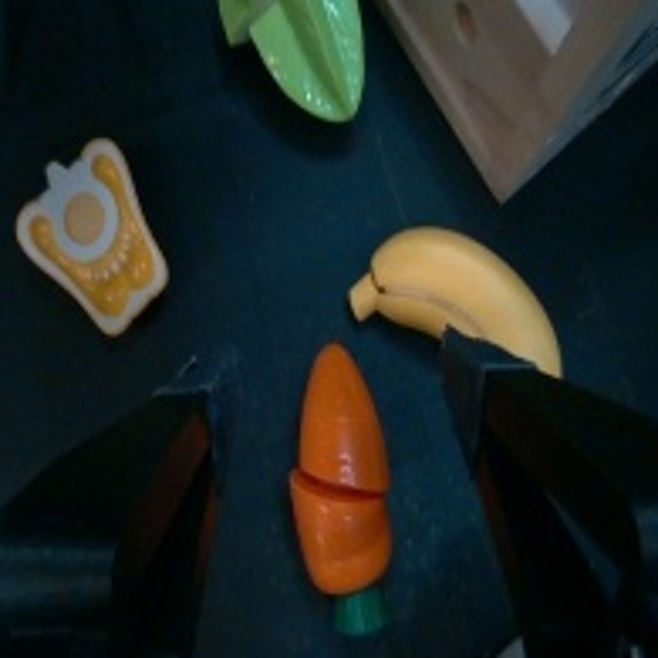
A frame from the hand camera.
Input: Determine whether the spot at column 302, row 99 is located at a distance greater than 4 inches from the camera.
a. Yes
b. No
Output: a.
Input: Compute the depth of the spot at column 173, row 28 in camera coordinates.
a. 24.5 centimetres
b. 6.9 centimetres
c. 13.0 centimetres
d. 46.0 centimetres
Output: a.
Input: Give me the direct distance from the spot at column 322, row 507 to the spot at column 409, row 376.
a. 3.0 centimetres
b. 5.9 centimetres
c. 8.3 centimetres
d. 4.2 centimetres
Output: b.
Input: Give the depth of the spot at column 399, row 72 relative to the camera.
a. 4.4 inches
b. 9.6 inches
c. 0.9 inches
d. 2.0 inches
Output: b.
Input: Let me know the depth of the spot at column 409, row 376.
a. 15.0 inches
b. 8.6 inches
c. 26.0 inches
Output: b.
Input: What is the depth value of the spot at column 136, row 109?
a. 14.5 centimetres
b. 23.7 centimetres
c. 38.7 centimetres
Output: b.
